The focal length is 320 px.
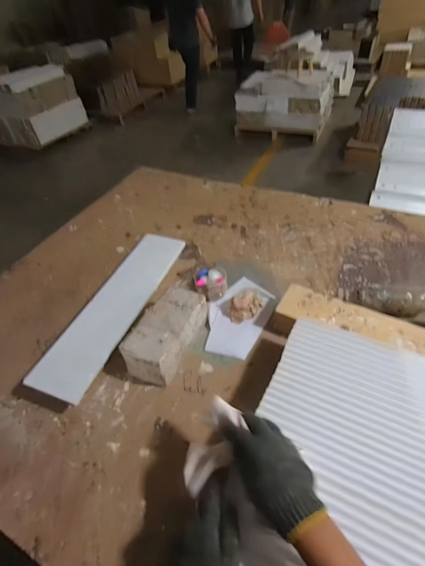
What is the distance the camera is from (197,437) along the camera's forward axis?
2.091 feet

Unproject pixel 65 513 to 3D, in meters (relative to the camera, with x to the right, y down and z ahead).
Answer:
(-0.257, 0.404, 0.553)

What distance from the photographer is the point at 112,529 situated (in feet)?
1.758

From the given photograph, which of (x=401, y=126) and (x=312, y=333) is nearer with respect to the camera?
(x=312, y=333)

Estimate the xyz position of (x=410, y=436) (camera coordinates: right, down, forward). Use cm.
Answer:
(33.9, 26.3, 53.9)

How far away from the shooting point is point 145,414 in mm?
679

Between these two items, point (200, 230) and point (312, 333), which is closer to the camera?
point (312, 333)

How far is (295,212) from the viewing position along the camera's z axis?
3.647 ft

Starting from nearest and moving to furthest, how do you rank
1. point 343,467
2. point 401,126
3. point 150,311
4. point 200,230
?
point 343,467 → point 150,311 → point 200,230 → point 401,126

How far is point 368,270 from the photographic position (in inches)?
36.14

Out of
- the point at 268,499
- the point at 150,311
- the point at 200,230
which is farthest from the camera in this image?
the point at 200,230

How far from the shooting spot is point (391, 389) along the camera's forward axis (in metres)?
0.607

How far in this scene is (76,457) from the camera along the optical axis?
62.0 centimetres

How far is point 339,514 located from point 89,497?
42.4 centimetres

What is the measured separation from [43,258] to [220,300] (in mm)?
602

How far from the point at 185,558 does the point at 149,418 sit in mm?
295

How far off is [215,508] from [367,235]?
883 mm

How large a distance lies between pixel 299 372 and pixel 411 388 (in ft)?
0.694

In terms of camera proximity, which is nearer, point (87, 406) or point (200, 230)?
point (87, 406)

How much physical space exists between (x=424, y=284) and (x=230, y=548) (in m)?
0.789

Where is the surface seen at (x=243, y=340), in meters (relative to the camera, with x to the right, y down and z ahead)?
(0.079, 0.144, 0.800)

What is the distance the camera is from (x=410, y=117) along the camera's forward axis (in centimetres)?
148.0

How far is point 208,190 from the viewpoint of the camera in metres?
1.268
